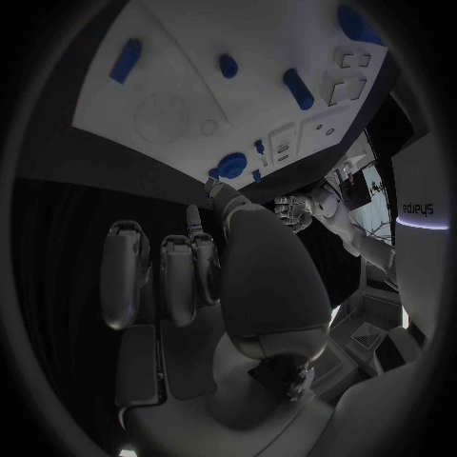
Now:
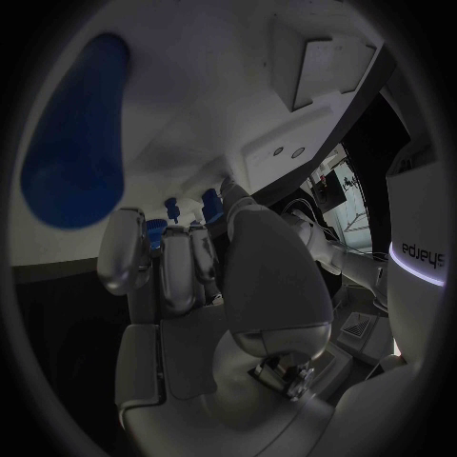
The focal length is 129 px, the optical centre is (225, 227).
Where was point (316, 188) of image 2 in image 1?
[343, 185]
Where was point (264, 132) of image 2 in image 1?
[313, 114]
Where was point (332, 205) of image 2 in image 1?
[358, 204]
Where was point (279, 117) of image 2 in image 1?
[321, 108]
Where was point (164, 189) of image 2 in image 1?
[261, 131]
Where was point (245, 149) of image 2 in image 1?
[303, 121]
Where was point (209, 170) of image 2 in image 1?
[286, 127]
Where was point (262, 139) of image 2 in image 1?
[312, 118]
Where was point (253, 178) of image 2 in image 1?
[302, 143]
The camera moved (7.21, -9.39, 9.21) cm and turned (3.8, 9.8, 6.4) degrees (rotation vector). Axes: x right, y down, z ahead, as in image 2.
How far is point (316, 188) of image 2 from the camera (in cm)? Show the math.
Match in image 1: (343, 185)
Lens distortion: too large to triangulate
Estimated depth ≈ 128.8 cm
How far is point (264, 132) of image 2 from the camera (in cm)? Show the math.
Match in image 1: (313, 114)
Lens distortion: too large to triangulate
Estimated depth ≈ 10.4 cm
